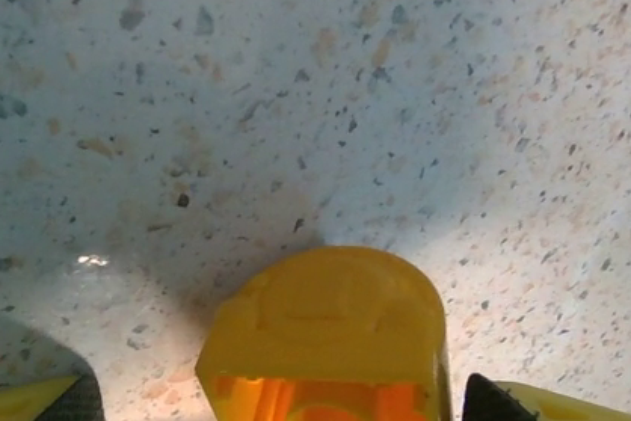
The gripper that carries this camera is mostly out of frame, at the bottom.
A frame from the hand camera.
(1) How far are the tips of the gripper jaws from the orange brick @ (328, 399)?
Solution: 1.7 cm
